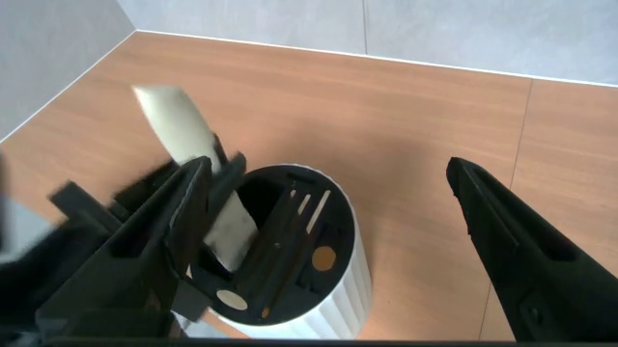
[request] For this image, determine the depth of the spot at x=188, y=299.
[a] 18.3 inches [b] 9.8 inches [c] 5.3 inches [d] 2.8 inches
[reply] [b] 9.8 inches
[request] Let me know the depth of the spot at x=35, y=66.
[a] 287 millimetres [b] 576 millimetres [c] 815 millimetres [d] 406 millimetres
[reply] [c] 815 millimetres
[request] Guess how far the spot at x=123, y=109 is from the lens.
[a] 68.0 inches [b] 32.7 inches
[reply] [b] 32.7 inches
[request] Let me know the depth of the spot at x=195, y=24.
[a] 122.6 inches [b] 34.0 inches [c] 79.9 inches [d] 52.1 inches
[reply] [b] 34.0 inches
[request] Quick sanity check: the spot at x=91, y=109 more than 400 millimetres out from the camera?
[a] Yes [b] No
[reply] [a] Yes
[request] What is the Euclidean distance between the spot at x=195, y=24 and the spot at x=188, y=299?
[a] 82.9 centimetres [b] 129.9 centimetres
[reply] [a] 82.9 centimetres
